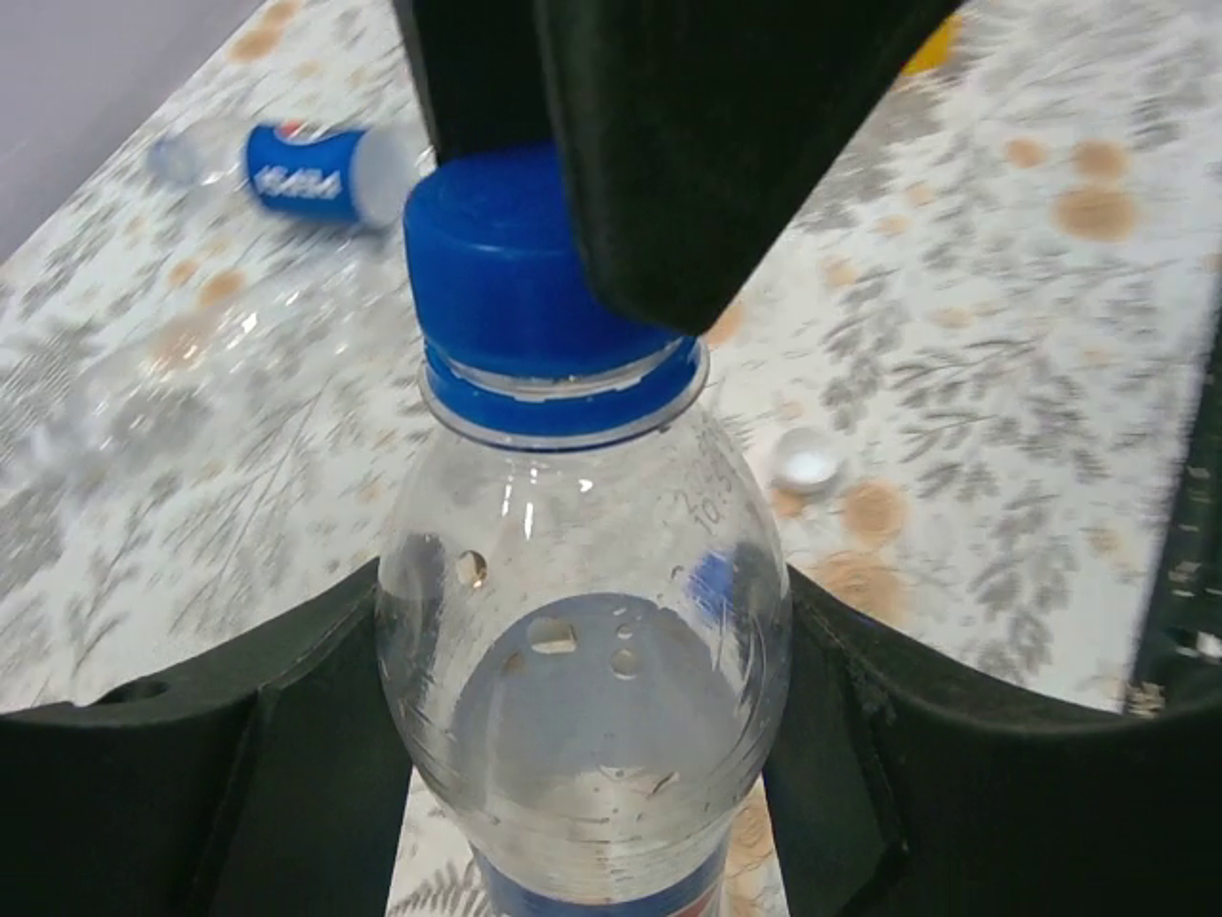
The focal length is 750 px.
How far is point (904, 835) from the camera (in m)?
0.068
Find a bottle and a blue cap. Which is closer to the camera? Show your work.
Bottle: pixel (302, 170), depth: about 43.1 cm
Blue cap: pixel (506, 306), depth: about 6.7 cm
Depths: 6.7 < 43.1
Answer: blue cap
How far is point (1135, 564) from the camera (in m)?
0.319
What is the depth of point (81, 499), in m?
0.412
